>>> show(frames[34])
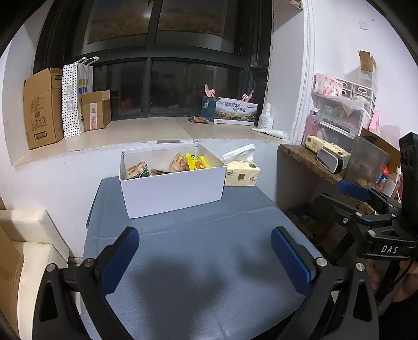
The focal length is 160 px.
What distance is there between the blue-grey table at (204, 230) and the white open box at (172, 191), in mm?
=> 128
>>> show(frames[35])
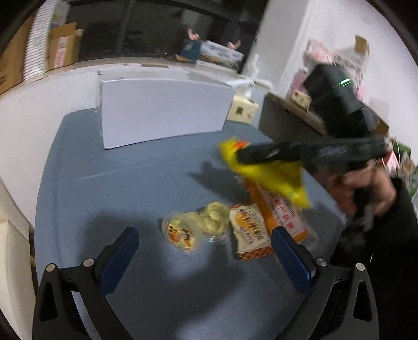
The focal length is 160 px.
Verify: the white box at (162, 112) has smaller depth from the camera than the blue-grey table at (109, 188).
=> No.
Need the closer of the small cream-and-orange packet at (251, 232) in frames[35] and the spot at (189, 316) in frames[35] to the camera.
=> spot at (189, 316) in frames[35]
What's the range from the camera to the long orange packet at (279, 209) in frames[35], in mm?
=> 209
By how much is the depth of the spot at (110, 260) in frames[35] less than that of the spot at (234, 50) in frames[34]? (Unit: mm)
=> 843
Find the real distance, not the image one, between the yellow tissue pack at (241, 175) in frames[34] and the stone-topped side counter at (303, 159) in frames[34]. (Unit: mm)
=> 339
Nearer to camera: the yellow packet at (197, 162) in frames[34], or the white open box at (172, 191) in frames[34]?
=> white open box
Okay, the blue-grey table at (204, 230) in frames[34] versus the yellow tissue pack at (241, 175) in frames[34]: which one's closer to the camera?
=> blue-grey table
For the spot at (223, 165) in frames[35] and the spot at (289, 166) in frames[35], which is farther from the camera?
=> spot at (223, 165) in frames[35]
